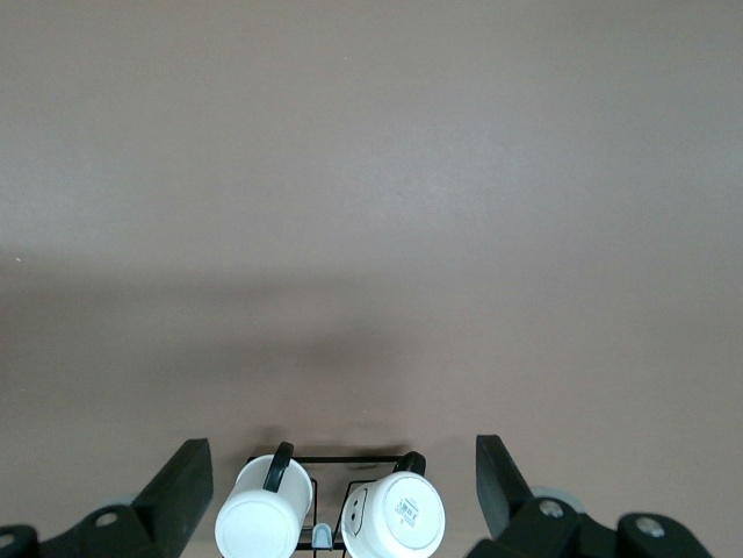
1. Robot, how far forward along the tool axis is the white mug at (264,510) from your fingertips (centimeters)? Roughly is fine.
around 26 cm
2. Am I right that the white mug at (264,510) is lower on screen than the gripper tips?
yes
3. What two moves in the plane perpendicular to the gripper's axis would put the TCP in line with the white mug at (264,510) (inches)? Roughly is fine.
left by 4 in, down by 8 in
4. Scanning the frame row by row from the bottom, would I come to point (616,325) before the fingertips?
no
